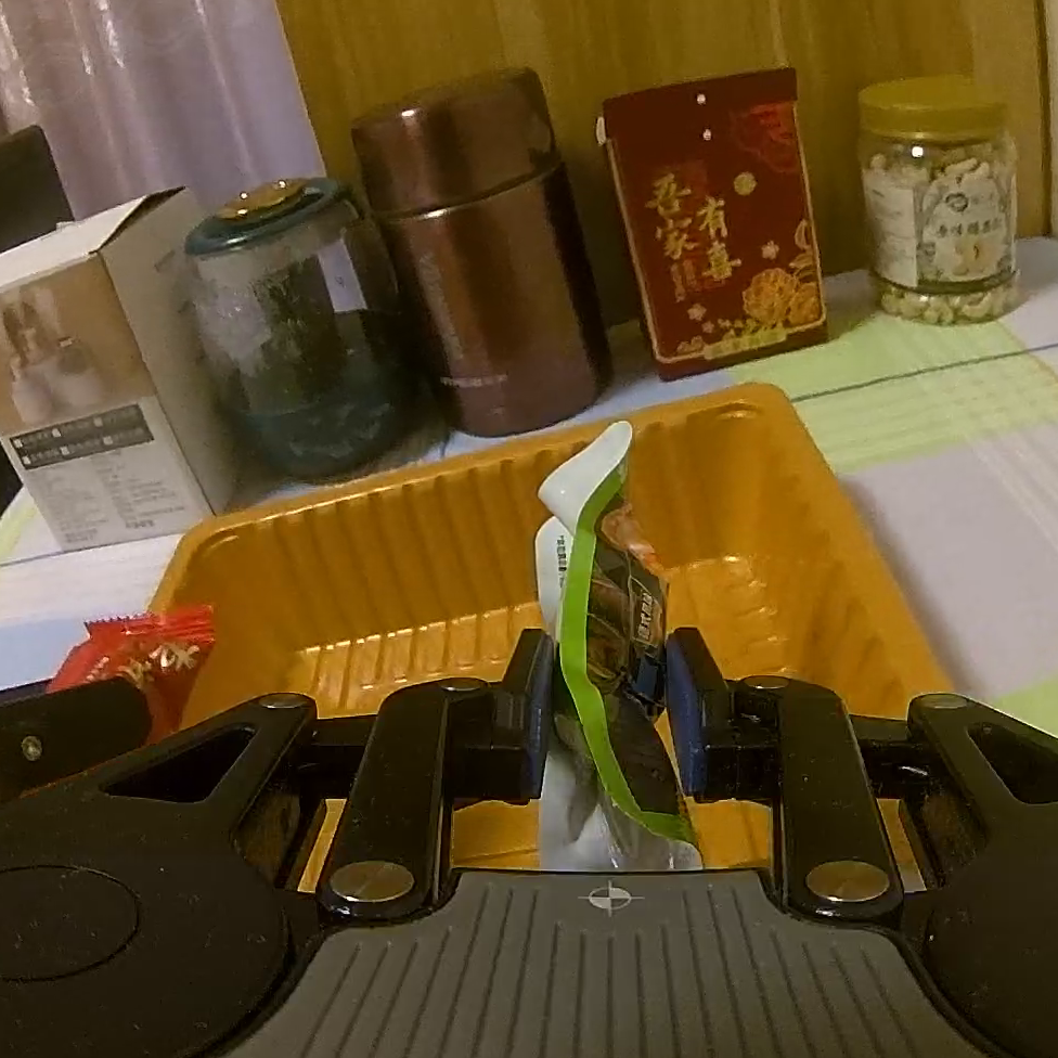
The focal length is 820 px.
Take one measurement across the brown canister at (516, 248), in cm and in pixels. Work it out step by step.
Real size ≈ 10.4 cm
Opposite edges: (401, 282), (580, 230)
Apparent size = √((580 - 401)² + (282 - 230)²) = 186 px
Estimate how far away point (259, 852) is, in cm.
6.6
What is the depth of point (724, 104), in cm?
39.3
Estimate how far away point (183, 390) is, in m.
0.431
